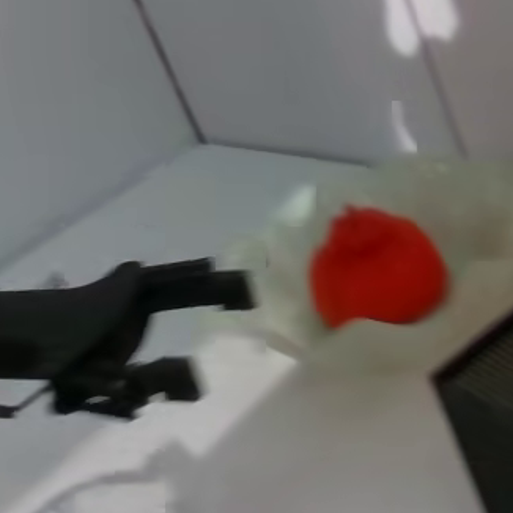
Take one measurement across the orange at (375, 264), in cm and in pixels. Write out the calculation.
True size: about 8.4 cm
Opposite edges: (309, 269), (443, 260)
Size in the image = sqrt((443 - 309)^2 + (269 - 260)^2) = 134 px
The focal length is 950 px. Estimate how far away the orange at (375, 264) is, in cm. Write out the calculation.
Depth = focal length * true size / size in the image = 950 * 8.4 / 134 = 59.6 cm
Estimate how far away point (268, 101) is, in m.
0.93
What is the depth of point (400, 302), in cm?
59.5
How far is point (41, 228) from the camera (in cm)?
102.6
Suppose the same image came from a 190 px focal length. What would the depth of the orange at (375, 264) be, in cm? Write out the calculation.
Depth = focal length * true size / size in the image = 190 * 8.4 / 134 = 11.9 cm
